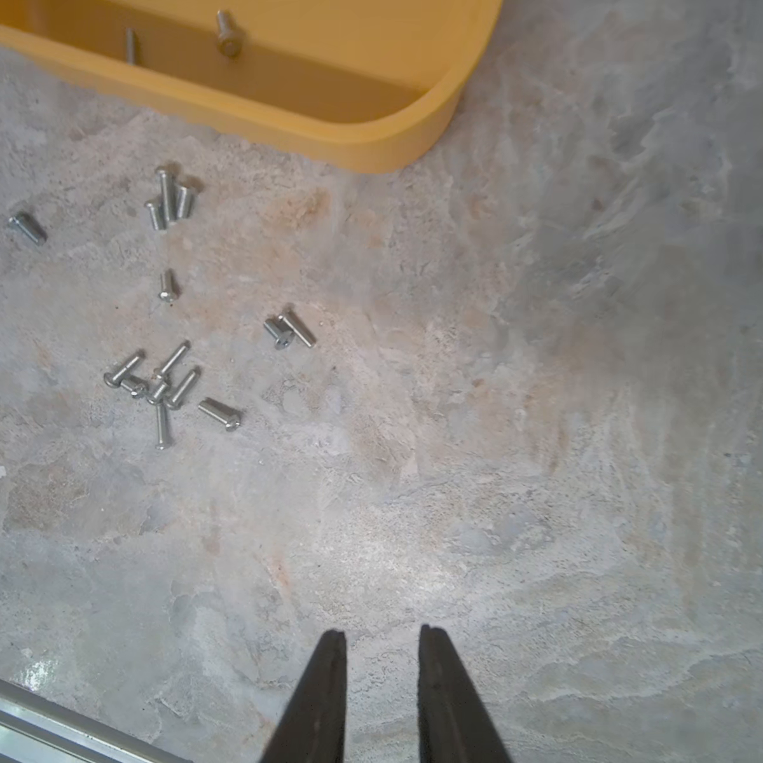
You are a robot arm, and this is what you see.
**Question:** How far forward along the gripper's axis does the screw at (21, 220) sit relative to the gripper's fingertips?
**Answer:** 186 millimetres.

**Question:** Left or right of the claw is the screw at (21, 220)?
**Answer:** Left!

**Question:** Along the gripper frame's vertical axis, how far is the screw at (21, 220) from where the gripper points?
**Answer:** 67 millimetres up.

